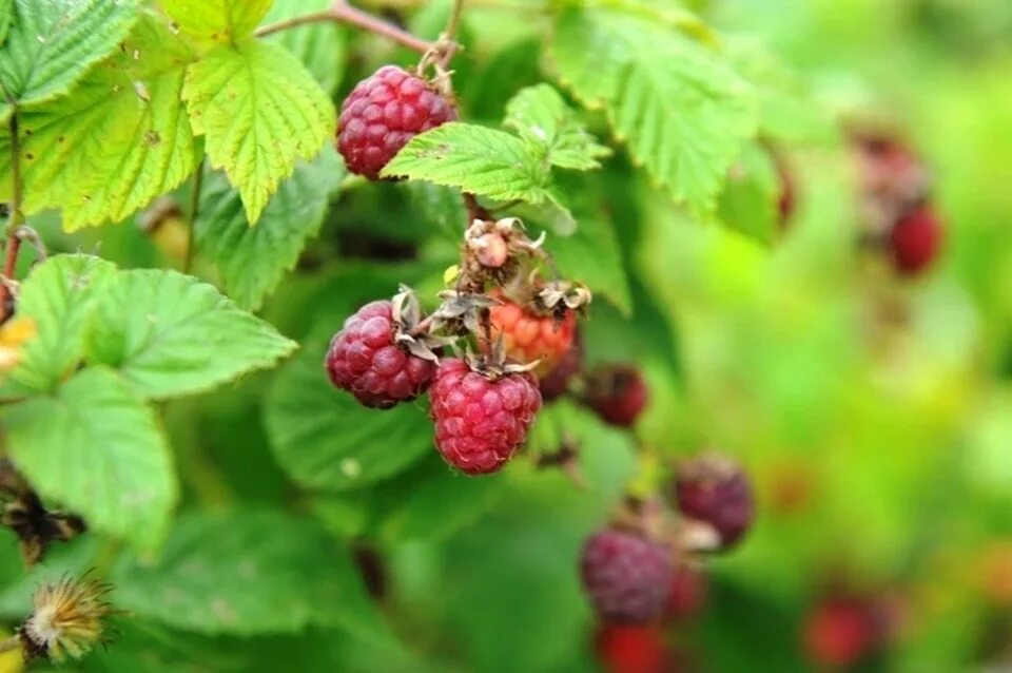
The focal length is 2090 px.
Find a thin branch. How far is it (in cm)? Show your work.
Location: (193, 216)
Edges: (187, 272), (201, 158)
Size in the image = √((201 − 187)² + (272 − 158)²) = 115 px
Physical size ≈ 2.0 cm
Depth = focal length × physical size ÷ size in the image = 2090 × 2.0 ÷ 115 = 36.3 cm
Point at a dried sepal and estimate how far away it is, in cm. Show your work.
Location: (65, 618)
Edges: (23, 654), (108, 583)
Size in the image = √((108 − 23)² + (654 − 583)²) = 111 px
Physical size ≈ 1.7 cm
Depth = focal length × physical size ÷ size in the image = 2090 × 1.7 ÷ 111 = 32.0 cm
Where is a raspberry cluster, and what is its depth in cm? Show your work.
Location: (899, 204)
Edges: (876, 134), (921, 272)
Size in the image = √((921 − 876)² + (272 − 134)²) = 145 px
Physical size ≈ 3.5 cm
Depth = focal length × physical size ÷ size in the image = 2090 × 3.5 ÷ 145 = 50.4 cm
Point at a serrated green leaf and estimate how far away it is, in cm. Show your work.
Location: (249, 578)
Edges: (114, 570), (363, 587)
Size in the image = √((363 − 114)² + (587 − 570)²) = 250 px
Physical size ≈ 5.0 cm
Depth = focal length × physical size ÷ size in the image = 2090 × 5.0 ÷ 250 = 41.8 cm
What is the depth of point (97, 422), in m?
0.29
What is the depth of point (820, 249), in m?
0.68
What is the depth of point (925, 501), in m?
0.68
